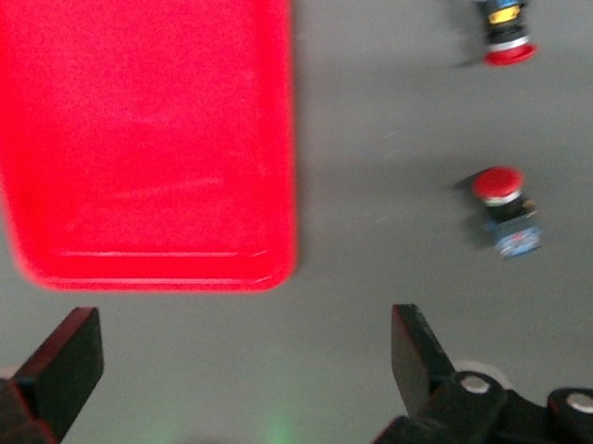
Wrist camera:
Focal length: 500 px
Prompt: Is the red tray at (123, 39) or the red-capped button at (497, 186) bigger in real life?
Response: The red tray.

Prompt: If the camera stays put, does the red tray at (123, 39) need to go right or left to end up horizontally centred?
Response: Right.

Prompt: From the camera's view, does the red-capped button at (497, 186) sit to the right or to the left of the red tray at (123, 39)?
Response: Right.

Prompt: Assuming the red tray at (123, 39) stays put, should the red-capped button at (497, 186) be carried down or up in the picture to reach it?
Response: Up.

